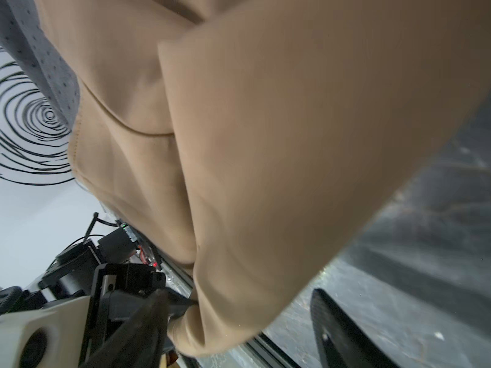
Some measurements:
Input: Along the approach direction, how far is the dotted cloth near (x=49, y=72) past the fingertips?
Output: Approx. 20.8 centimetres
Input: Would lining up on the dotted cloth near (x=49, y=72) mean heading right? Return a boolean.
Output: False
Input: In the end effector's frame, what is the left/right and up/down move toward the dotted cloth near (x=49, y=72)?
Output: Left: 22.8 centimetres / up: 8.9 centimetres
